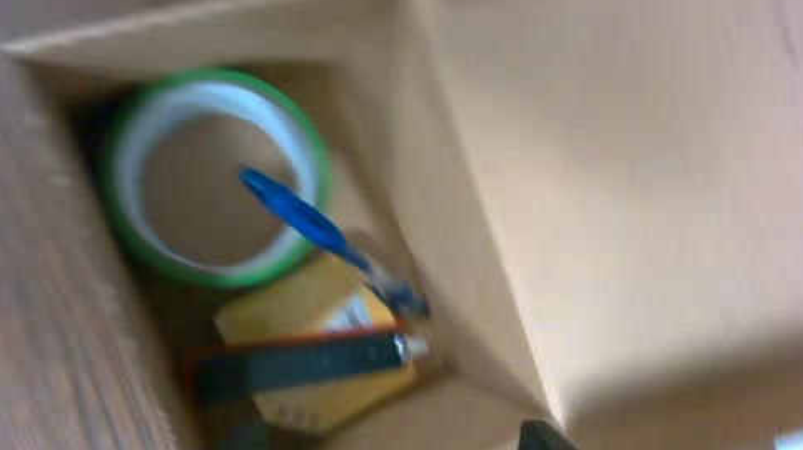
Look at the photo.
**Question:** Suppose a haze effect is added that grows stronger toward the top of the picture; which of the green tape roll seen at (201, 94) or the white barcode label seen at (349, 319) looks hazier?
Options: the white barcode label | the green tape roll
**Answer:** the green tape roll

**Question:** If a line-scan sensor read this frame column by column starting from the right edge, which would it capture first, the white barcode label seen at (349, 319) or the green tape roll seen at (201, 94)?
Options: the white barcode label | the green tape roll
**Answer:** the white barcode label

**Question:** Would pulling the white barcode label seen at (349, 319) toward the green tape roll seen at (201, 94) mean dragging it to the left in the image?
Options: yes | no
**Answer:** yes

